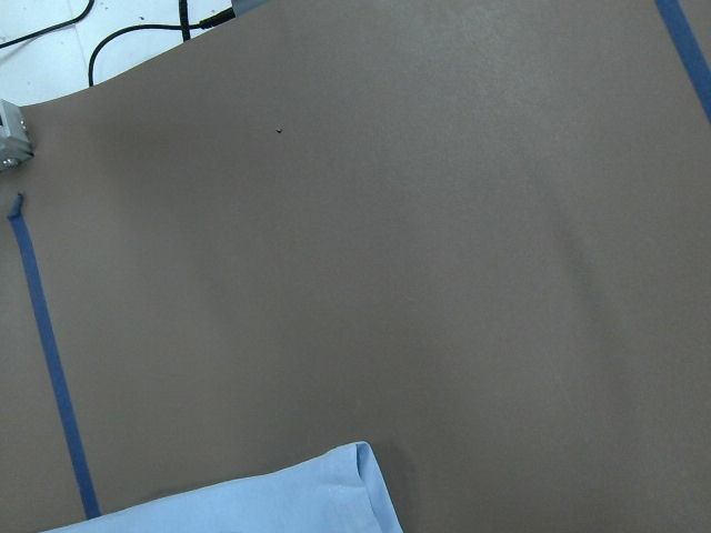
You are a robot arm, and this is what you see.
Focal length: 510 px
Assess if the surface at (489, 400) is at a larger distance from the camera than the surface at (107, 307).
A) Yes B) No
=> B)
Identify whichever of the surface at (652, 319) and the surface at (16, 379) lies farther from the camera.
A) the surface at (16, 379) B) the surface at (652, 319)
=> A)
What's the distance to the surface at (488, 76) from the camera position?
A) 51.7 cm B) 95.1 cm C) 28.2 cm D) 15.3 cm
=> C)
